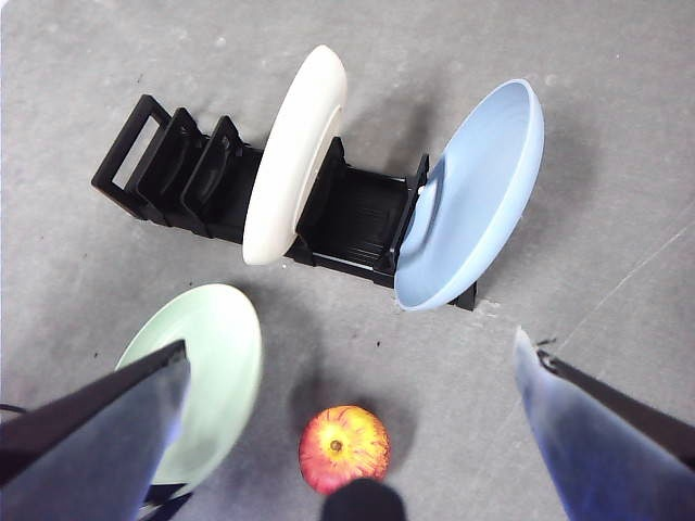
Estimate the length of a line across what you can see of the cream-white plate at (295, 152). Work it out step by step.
Actual span ≈ 18.1 cm
Edge pixels: (251, 264), (335, 52)
Span in the image = sqrt((335 - 251)^2 + (264 - 52)^2) = 228 px
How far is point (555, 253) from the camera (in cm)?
46.1
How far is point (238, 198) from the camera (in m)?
0.546
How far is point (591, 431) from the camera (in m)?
0.093
